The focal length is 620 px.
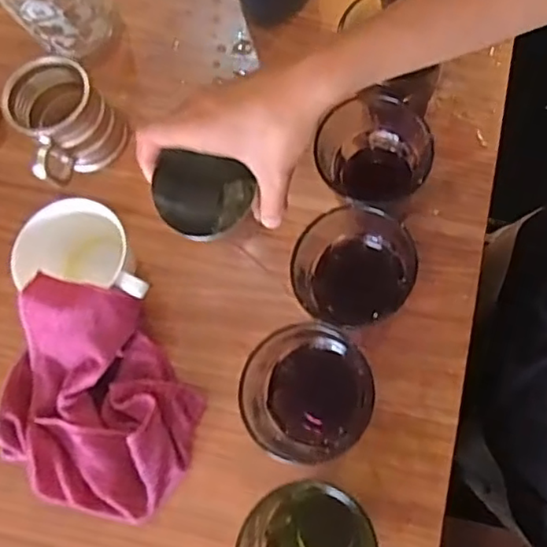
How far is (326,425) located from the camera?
0.520 m

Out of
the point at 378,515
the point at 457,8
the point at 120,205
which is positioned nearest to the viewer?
the point at 457,8

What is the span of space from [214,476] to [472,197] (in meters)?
0.328

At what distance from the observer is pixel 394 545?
51.3 centimetres

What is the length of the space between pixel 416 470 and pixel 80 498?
268mm

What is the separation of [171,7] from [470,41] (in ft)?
1.209

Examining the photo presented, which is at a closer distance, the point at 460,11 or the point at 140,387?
the point at 460,11

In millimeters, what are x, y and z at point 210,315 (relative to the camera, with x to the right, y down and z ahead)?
(-52, 35, 576)

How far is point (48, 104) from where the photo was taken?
1.945ft

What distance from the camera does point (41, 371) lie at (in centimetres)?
56.7

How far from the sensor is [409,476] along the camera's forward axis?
1.702 ft

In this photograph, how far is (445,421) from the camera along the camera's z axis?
52.2 centimetres

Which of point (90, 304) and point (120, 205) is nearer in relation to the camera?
point (90, 304)

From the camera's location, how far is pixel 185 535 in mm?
547

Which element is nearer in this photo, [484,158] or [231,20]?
[484,158]

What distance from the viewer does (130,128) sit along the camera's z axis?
2.061ft

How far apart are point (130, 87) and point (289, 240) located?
23.6cm

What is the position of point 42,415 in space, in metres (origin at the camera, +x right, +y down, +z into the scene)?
(-0.182, 0.111, 0.560)

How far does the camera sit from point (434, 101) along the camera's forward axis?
22.72 inches

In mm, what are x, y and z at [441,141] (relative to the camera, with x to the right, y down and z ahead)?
(161, -127, 569)

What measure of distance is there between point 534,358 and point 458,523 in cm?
53.9

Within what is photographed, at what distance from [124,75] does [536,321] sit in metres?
0.470

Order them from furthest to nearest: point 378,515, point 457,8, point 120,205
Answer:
point 120,205
point 378,515
point 457,8
